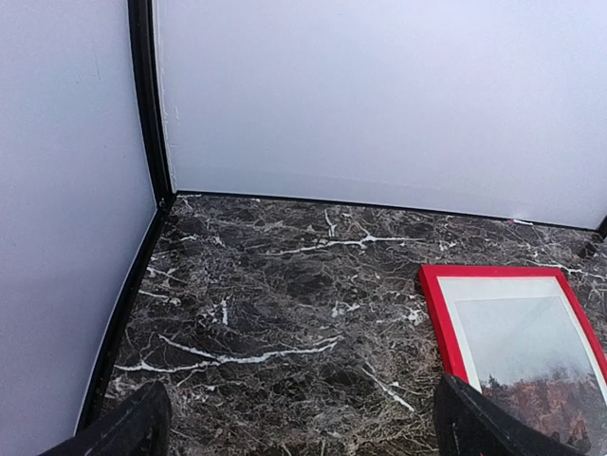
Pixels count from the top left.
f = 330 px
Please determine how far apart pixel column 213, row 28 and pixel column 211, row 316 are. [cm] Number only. 42.6
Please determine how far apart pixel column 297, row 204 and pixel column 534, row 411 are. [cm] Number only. 51.9
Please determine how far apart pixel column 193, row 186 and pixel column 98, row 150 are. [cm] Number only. 25.6
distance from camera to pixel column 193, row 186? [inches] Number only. 24.5
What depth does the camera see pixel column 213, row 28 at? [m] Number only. 0.427
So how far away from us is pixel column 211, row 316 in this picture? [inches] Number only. 16.1
